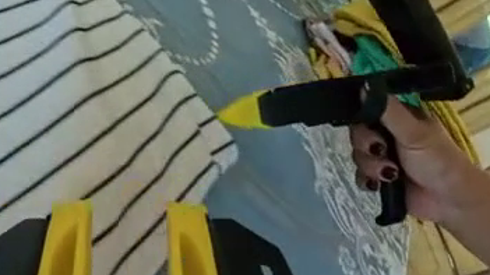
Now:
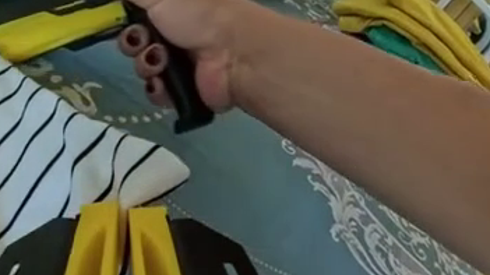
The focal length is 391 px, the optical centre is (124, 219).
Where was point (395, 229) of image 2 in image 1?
[354, 196]
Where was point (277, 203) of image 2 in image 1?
[282, 153]
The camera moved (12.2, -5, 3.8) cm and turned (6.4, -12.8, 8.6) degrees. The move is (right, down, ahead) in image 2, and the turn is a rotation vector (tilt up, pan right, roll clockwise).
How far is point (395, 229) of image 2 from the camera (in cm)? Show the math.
Same point in image 1: (354, 196)
Lens distortion: too large to triangulate
Depth ~ 40.0 cm
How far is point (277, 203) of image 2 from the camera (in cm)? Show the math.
Same point in image 1: (282, 153)
Lens distortion: too large to triangulate
Depth ~ 35.1 cm
